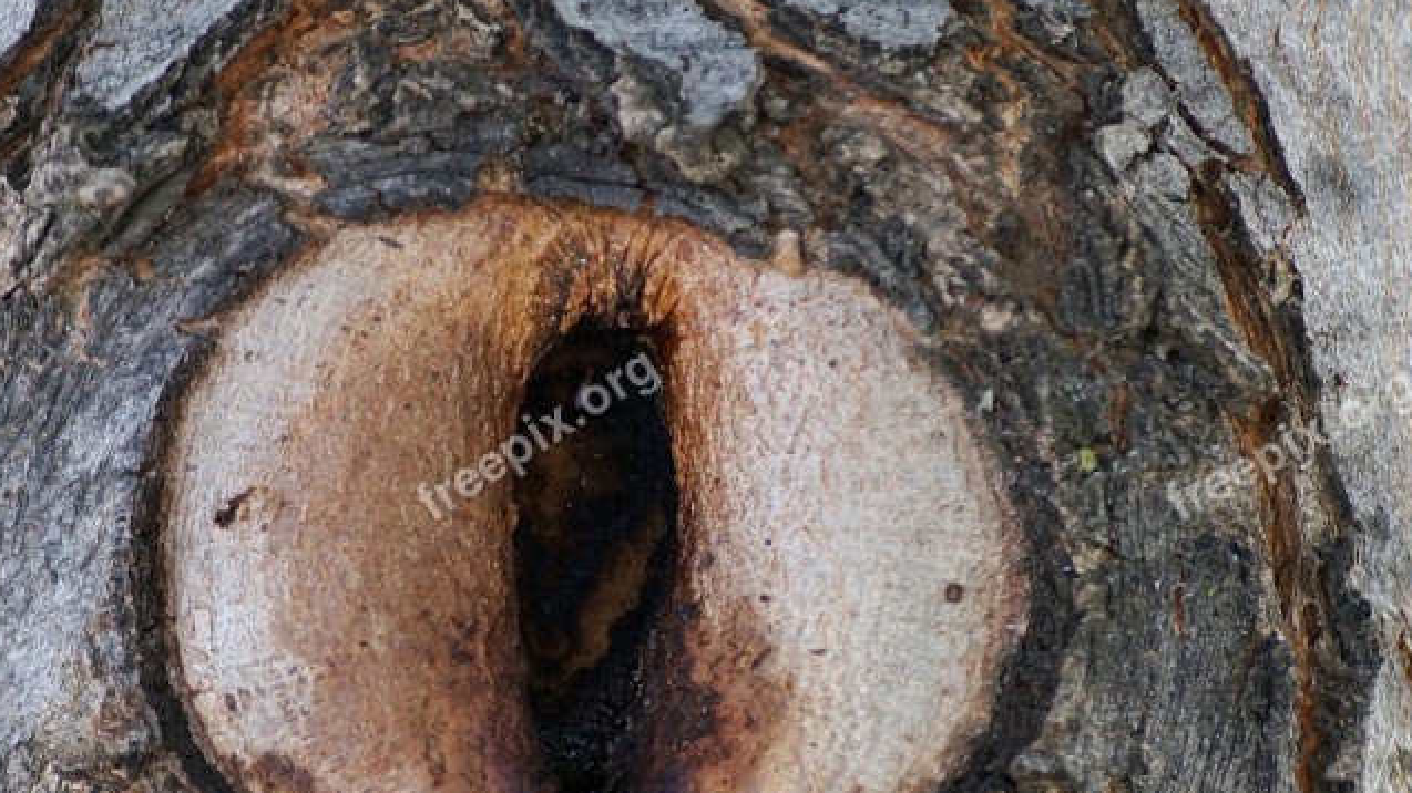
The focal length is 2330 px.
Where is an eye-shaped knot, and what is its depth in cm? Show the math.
Position in the image: (455, 534)
Opposite edges: (169, 515), (1020, 621)
Size in pixels = sqrt((1020 - 169)^2 + (621 - 515)^2) = 858 px
Actual size ≈ 11.3 cm
Depth = focal length * actual size / size in pixels = 2330 * 11.3 / 858 = 30.7 cm
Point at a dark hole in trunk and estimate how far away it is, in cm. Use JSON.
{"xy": [595, 557], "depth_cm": 35.3}
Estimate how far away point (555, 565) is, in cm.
35.3
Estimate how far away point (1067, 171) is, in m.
0.306
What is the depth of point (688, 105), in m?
0.301
